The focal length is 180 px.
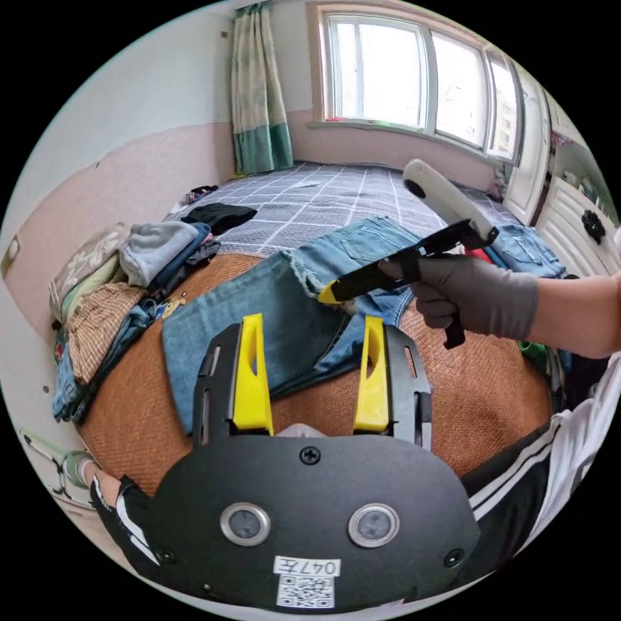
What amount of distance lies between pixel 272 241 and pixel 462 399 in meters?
0.733

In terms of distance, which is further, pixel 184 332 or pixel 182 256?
pixel 182 256

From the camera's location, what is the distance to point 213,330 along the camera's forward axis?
396 mm

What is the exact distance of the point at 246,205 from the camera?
92.5 centimetres

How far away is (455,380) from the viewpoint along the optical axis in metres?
0.322

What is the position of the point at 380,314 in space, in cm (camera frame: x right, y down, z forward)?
(16.1, -0.4, 41.9)

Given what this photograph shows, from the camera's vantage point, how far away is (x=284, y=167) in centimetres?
159.3

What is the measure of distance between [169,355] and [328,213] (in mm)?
825

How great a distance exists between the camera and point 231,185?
1.371 metres

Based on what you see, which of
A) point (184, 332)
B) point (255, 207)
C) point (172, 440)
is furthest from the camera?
point (255, 207)

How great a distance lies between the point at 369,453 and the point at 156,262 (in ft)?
2.143

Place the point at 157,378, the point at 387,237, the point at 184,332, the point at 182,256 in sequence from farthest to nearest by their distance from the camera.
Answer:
the point at 387,237
the point at 182,256
the point at 184,332
the point at 157,378

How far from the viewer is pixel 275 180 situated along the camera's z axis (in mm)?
1309

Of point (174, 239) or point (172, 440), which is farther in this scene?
point (174, 239)

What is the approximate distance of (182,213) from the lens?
1022 mm

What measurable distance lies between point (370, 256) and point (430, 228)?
498 mm

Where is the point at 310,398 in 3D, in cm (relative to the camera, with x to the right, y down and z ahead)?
(-0.5, 15.6, 32.1)

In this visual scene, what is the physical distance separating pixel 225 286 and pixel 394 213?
0.872 metres

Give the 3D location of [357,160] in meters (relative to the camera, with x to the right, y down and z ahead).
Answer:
(0.508, -1.791, 1.615)

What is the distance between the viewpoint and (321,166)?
1.616m

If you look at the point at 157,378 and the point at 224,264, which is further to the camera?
the point at 224,264

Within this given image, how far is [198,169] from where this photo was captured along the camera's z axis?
1.185 metres

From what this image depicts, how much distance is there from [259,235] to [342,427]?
0.688 m
